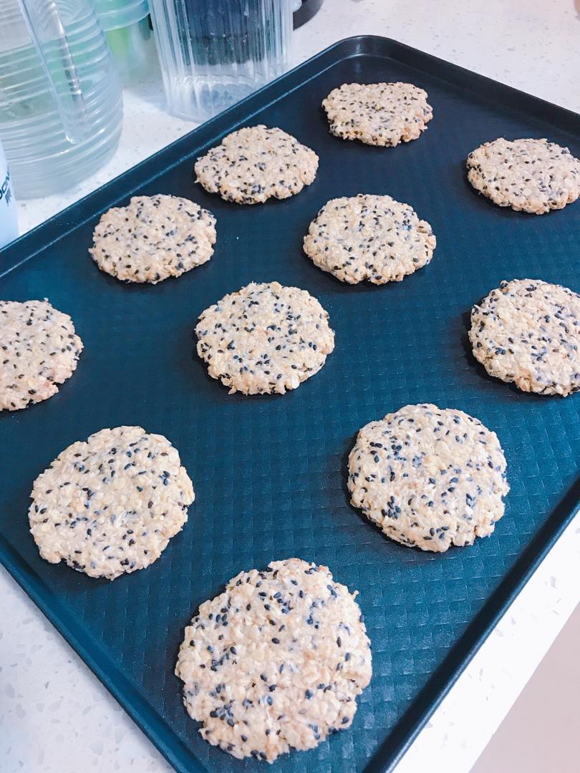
Operator: Tell me how wide the round oat cookie near column 274, row 660 is. Tell me briefly.
Robot: About 64 millimetres across.
